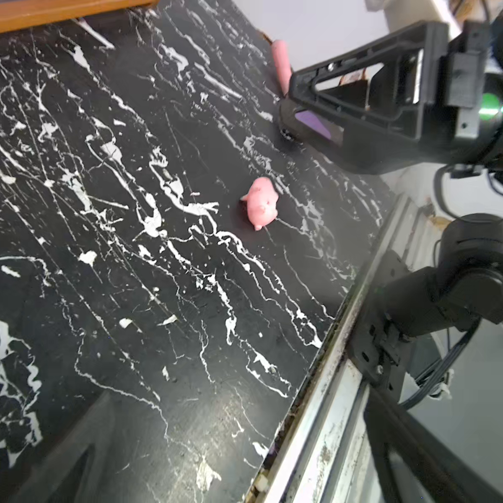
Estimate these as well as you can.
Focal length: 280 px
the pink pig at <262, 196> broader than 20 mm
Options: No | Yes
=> Yes
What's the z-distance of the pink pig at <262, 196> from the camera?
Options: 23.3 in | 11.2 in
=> 11.2 in
